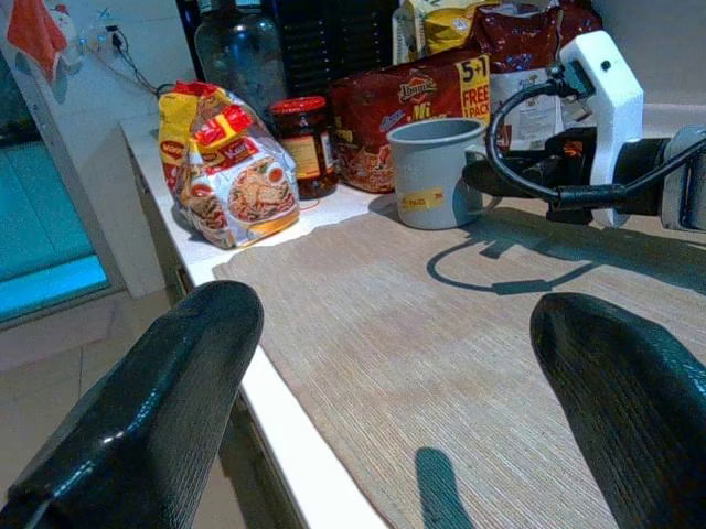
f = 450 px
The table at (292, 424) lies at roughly 0.220 m from the camera.
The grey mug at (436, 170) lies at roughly 0.363 m from the camera.
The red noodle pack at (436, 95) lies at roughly 0.485 m from the camera.
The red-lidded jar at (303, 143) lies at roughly 0.489 m from the camera.
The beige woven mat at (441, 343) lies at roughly 0.255 m from the camera.
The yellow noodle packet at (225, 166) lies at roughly 0.407 m from the camera.
